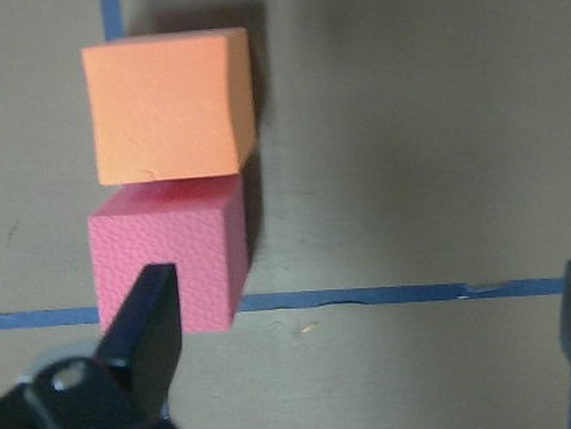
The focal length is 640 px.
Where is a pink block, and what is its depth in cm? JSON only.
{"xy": [183, 222], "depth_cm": 28.3}
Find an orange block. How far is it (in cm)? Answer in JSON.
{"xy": [168, 94], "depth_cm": 27.3}
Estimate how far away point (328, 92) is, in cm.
32.5
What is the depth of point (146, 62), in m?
0.270
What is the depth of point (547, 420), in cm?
37.1
